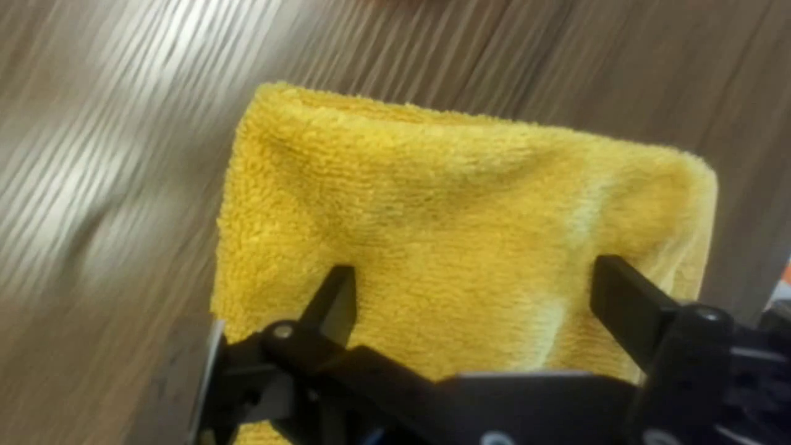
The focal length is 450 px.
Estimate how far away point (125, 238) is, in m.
0.149
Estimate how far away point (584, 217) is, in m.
0.154
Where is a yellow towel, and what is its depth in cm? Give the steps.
Location: (433, 228)
Edge pixels: (220, 208), (700, 286)
Apparent span = sqrt((700 - 220)^2 + (286 - 208)^2) = 486 px
Physical span ≈ 17.2 cm
Depth = focal length * physical span / apparent span = 450 * 17.2 / 486 = 15.9 cm
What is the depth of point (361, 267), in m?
0.156
